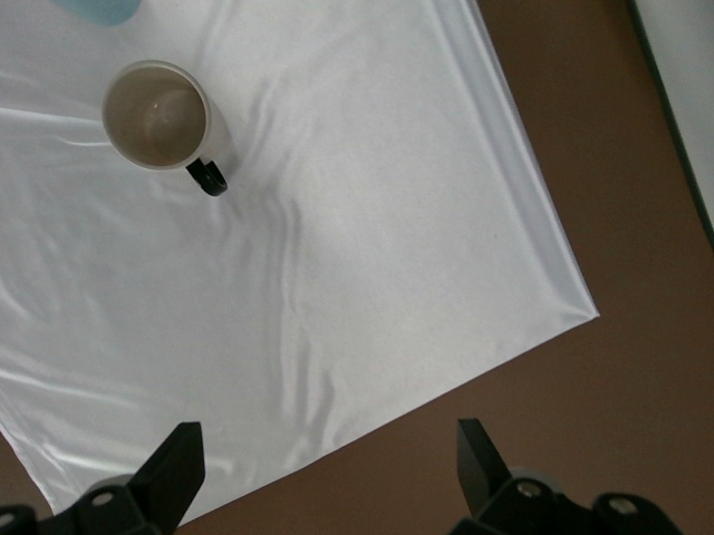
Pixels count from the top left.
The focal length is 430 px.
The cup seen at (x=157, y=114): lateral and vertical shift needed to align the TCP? left: 201 mm, up: 190 mm
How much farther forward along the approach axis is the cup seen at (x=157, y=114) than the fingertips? about 318 mm
